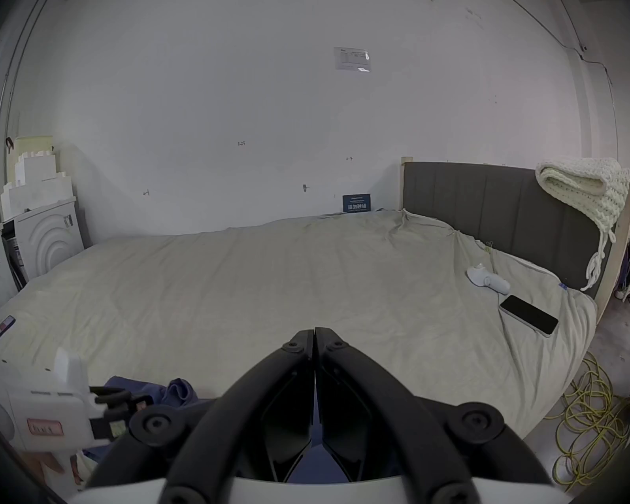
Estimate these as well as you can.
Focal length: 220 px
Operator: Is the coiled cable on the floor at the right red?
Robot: No, it's yellow.
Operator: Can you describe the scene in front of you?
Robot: I see a bed covered with a plain pale sheet, pushed up against a light-coloured wall, with a dark padded headboard on the right. A cream knitted item hangs over the headboard, and a phone and a small white object lie on the sheet nearby. My dark gripper is at the bottom of the view, with some dark blue fabric near it.
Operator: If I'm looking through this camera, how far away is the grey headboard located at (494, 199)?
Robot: 57.5 cm
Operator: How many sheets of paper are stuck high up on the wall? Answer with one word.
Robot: One
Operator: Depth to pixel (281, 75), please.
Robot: 98.1 cm
